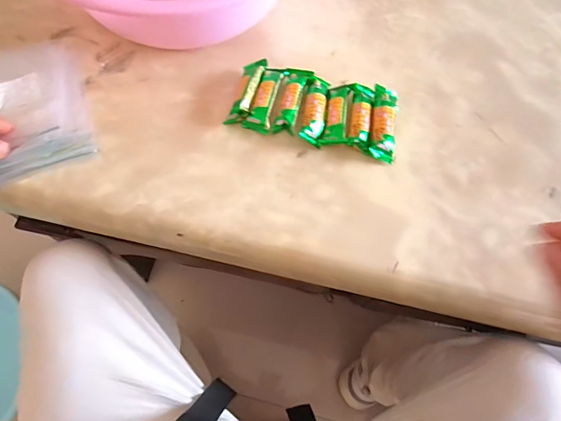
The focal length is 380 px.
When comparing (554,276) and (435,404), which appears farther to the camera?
(435,404)

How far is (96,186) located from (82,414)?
0.235 meters

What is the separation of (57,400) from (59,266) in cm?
13.4

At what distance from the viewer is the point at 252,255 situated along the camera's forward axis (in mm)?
385

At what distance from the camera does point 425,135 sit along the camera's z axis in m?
0.438

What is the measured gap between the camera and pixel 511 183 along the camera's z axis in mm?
422

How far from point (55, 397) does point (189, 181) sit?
0.257 meters

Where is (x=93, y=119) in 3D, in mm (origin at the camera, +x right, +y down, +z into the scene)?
(-213, -104, 425)

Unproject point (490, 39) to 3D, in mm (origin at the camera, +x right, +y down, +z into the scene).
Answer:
(285, -232, 512)

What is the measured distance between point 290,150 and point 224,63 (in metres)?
0.143

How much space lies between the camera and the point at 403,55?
1.595 ft

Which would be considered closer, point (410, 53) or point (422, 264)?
point (422, 264)

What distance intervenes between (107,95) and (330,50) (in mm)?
281

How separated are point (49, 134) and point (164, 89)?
0.134 metres

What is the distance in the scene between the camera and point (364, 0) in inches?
20.86

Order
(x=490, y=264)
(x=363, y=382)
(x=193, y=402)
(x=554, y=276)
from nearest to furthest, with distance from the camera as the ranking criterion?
(x=554, y=276) → (x=490, y=264) → (x=193, y=402) → (x=363, y=382)

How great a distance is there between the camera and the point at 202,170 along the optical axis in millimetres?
409

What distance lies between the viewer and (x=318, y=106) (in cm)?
42.4

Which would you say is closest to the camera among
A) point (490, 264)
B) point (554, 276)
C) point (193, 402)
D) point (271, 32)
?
point (554, 276)

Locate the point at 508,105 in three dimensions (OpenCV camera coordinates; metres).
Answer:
(0.279, -0.128, 0.463)

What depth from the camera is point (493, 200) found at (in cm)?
41.1

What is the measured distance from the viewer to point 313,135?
1.368 feet

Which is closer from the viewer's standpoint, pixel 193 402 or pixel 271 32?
pixel 193 402
